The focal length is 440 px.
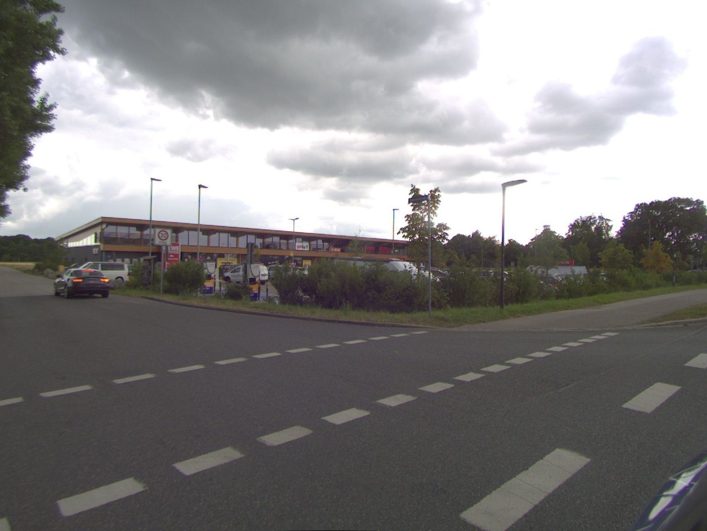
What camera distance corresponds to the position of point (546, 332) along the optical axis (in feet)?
32.8

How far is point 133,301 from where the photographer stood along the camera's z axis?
60.9ft

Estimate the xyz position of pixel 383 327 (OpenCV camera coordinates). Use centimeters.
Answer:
(76, 154, 1140)

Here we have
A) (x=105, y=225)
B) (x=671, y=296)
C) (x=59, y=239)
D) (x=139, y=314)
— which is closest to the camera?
(x=139, y=314)

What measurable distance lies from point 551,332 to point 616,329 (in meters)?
1.84

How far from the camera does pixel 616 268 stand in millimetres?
34604

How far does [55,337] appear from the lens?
9169mm

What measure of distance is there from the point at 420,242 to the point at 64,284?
1672 cm

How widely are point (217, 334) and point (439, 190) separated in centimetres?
1273

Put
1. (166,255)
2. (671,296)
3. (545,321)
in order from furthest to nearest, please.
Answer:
(166,255) → (671,296) → (545,321)

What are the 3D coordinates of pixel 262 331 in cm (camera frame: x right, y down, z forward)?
(-211, 146, 1006)

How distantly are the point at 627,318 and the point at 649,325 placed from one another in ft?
6.13

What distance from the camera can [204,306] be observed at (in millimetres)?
16267

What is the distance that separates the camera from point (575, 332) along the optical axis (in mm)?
9805

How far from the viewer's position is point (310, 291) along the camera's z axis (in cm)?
1966

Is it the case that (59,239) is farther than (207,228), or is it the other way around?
(207,228)

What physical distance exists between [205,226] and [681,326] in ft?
233

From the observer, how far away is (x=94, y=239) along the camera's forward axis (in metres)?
66.5

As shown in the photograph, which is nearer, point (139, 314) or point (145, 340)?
point (145, 340)

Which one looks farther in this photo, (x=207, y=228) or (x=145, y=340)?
(x=207, y=228)

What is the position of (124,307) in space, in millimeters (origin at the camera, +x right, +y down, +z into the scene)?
(-8371, 1480, 15610)

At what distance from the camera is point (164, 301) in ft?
61.3

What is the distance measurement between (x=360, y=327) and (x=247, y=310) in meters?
5.04
